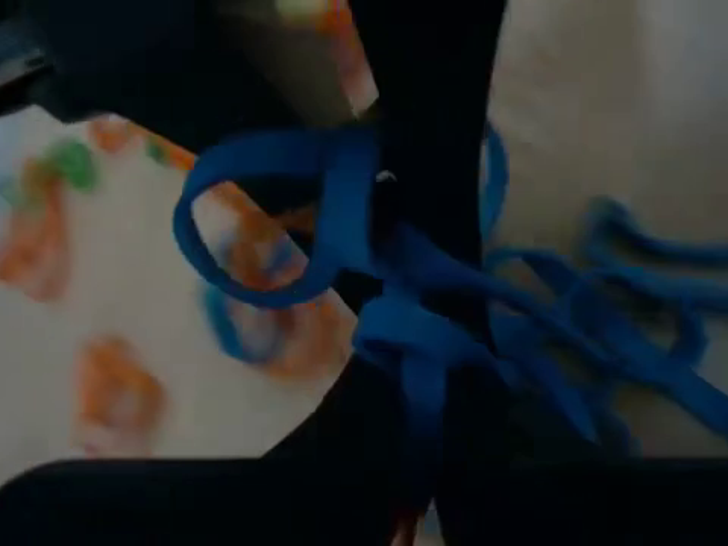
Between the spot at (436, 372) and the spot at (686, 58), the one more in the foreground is the spot at (436, 372).
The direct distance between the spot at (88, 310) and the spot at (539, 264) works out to 19 cm.
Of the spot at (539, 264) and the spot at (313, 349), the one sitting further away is the spot at (313, 349).
